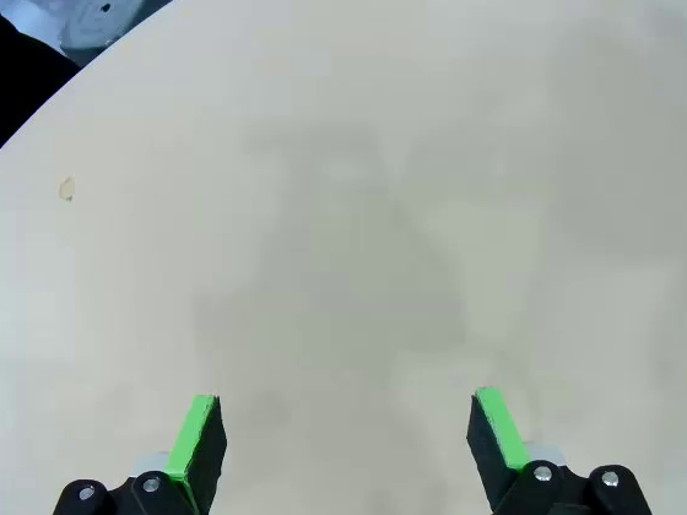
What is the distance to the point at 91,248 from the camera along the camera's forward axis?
0.913 feet

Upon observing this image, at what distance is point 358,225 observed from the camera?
0.852ft

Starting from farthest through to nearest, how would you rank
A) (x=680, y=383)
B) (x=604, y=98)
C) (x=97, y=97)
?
(x=97, y=97) → (x=604, y=98) → (x=680, y=383)

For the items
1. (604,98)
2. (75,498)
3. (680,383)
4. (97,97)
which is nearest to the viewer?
(75,498)

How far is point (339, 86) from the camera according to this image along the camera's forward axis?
0.908 ft

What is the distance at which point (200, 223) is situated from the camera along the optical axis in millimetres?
271

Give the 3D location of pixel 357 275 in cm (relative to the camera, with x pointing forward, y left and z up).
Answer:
(25.5, -0.8, -1.0)

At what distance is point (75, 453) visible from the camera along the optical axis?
0.26 metres

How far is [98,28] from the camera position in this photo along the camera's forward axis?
2.840 feet

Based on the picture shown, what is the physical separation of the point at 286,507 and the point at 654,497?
239 millimetres

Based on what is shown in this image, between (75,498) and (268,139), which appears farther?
(268,139)

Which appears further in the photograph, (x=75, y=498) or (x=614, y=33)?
(x=614, y=33)

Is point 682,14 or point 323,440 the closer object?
point 323,440

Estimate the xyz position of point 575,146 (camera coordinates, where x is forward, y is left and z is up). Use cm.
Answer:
(25.3, -14.8, 7.3)

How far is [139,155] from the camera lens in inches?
11.27

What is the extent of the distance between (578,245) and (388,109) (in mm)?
144

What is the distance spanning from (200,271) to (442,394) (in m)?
0.16

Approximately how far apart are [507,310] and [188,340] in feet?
0.63

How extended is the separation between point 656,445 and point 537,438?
8.9cm

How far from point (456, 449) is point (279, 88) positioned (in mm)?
251

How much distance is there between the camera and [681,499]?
0.672ft

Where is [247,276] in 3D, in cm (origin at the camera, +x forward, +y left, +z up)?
(26.2, 5.7, -1.1)

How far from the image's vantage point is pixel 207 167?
0.28 metres
